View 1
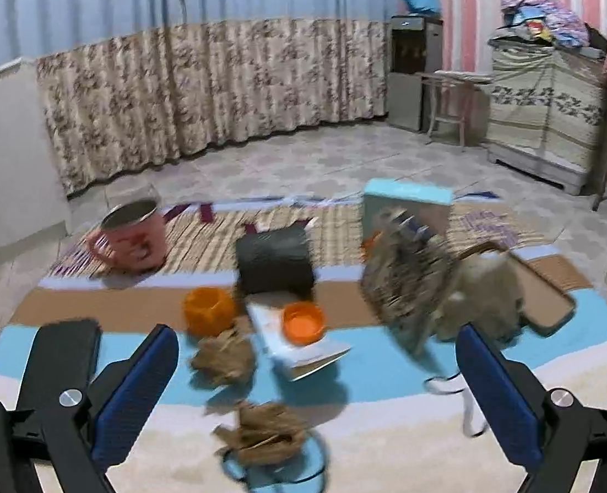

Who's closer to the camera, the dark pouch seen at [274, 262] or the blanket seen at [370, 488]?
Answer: Going with the blanket.
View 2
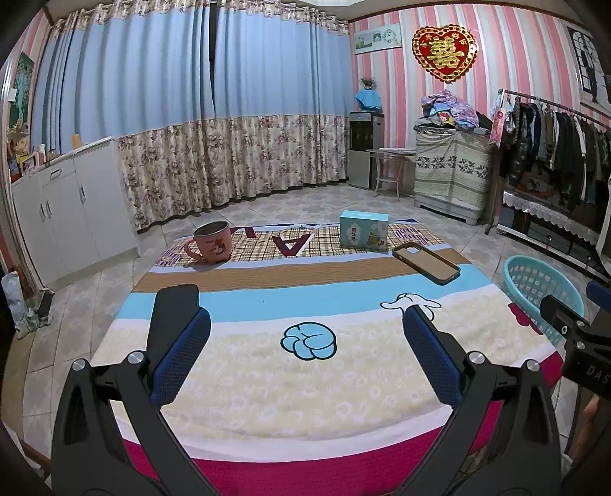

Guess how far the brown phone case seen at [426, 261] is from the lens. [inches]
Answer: Roughly 17.5 inches.
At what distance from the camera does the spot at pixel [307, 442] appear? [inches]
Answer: Depth: 6.5 inches.
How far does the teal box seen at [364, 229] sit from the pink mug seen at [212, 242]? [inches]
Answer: About 12.6 inches, straight-line.
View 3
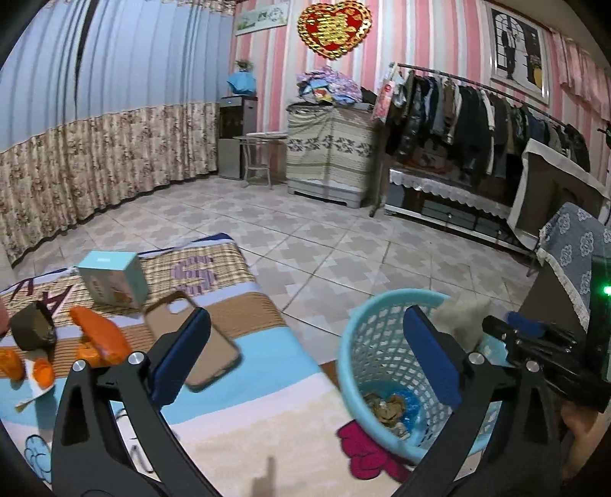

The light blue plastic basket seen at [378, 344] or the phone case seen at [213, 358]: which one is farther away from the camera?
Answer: The light blue plastic basket is deeper.
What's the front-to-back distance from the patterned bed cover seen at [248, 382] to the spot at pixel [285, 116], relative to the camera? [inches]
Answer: 87.1 inches, approximately.
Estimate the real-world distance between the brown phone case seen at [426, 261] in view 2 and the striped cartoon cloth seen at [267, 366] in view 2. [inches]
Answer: Roughly 14.5 inches.
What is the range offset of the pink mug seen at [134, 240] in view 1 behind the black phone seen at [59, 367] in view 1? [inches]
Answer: The pink mug seen at [134, 240] in view 1 is 4.5 inches farther back.
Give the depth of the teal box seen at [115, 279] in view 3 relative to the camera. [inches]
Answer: 9.5 inches from the camera.
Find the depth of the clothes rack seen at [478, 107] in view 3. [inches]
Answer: That's 46.8 inches.
